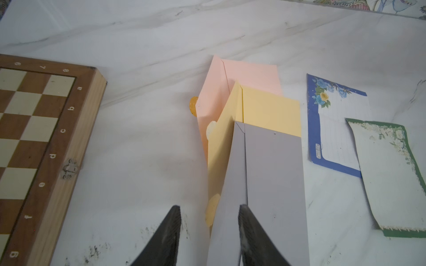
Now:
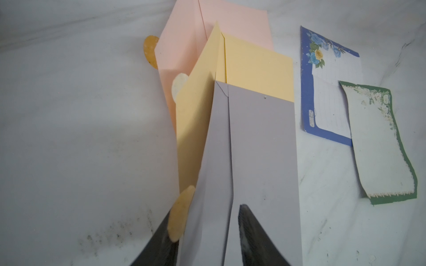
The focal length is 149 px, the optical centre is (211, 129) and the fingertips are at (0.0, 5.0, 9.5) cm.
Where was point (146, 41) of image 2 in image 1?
[191, 100]
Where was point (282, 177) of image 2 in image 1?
[290, 200]
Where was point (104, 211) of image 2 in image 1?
[157, 214]
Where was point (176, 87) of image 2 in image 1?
[209, 130]
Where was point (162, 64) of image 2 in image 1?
[199, 113]
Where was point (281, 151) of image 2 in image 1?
[289, 178]
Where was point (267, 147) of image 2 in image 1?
[277, 174]
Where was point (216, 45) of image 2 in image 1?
[236, 95]
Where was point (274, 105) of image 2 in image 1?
[283, 139]
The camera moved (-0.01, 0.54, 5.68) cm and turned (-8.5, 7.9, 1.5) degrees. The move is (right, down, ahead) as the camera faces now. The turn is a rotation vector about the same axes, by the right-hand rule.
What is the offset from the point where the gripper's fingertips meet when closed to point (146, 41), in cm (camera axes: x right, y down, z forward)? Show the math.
Same point in image 1: (191, 100)
Lens distortion: small, but non-square pixels can throw off triangulation
Depth by eye ≈ 11.9 cm
Right of the camera ≈ -5.1 cm
Down from the camera ≈ -6.6 cm
From the fingertips = (right, down, depth) - fingertips = (-5.1, -6.6, 11.9) - (0.0, 5.0, 9.5) = (-5.1, -11.6, 2.4) cm
Between the fingers? no
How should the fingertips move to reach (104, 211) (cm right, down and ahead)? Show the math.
Same point in image 1: (157, 214)
Lens distortion: small
With the camera's turn undone = (157, 214) rotated by (8.5, -7.9, -1.5) degrees = (139, 192)
Parallax in x = 139 - 104 = 35 px
Pixels from centre = 139 - 211 = -72 px
Depth = (focal length * move right - pixels from centre * move ahead) / parallax = (149 * (-0.01) - (-72) * 5.68) / 35 = (-1.49 - (-408.96)) / 35 = 407.47 / 35 = 11.6 cm
Right of the camera ≈ -8.2 cm
Down from the camera ≈ 5.9 cm
From the fingertips = (right, down, depth) - fingertips = (-8.2, 5.9, 11.6) - (0.0, 5.0, 9.5) = (-8.2, 0.9, 2.1) cm
Between the fingers? no
